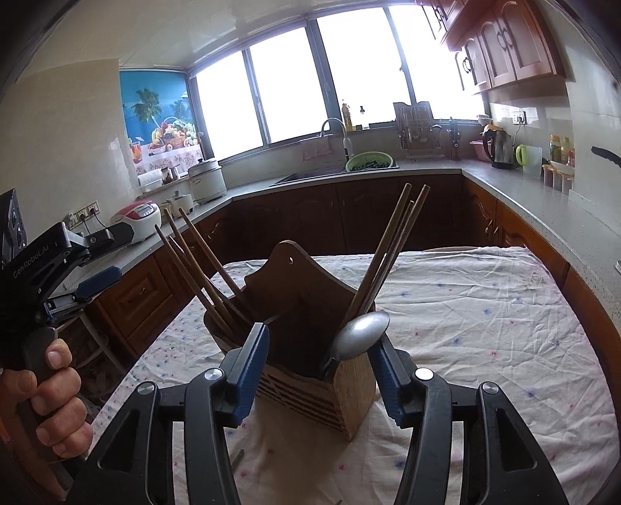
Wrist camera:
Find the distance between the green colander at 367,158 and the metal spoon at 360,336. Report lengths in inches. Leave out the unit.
62.4

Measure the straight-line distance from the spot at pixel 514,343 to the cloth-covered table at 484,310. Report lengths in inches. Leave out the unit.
3.1

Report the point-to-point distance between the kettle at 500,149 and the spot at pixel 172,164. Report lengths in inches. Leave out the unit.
95.7

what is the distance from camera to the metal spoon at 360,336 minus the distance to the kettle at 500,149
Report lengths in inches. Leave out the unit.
-31.1

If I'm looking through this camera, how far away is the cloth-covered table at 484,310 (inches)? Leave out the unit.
11.6

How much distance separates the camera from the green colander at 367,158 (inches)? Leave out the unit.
57.5

